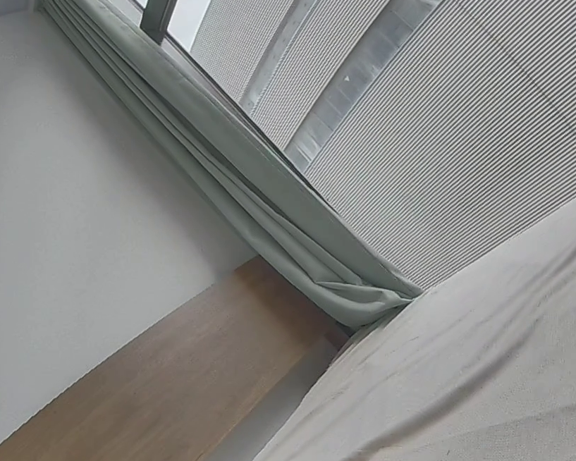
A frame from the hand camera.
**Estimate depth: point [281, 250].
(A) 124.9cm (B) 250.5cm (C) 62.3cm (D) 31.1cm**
A

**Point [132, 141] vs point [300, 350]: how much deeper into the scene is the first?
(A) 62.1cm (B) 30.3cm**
B

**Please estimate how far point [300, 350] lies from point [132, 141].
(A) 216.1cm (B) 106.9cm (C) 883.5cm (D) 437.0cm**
B

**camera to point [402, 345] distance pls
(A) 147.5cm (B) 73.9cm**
B

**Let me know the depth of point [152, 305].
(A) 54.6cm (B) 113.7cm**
B

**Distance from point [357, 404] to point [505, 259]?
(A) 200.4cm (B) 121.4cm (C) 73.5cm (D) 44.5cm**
D

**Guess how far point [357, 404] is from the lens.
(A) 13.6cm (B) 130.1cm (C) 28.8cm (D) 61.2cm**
D

